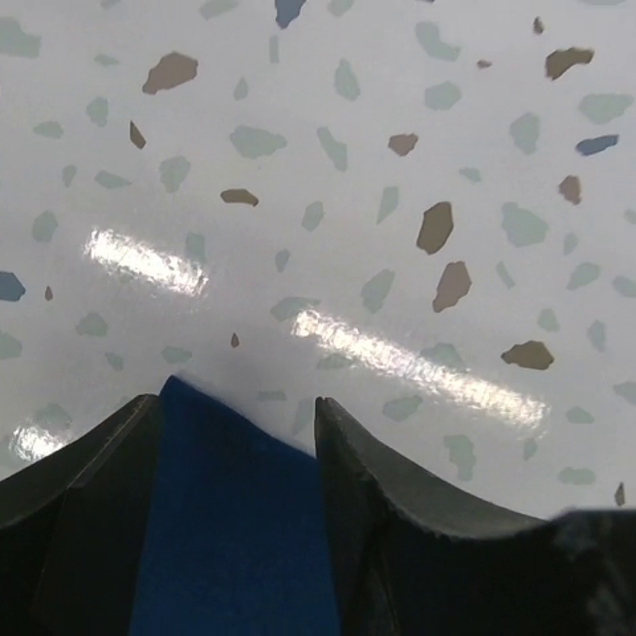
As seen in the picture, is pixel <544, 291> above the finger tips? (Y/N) Y
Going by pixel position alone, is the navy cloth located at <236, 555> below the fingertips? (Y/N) Y
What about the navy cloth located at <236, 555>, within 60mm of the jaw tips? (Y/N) N
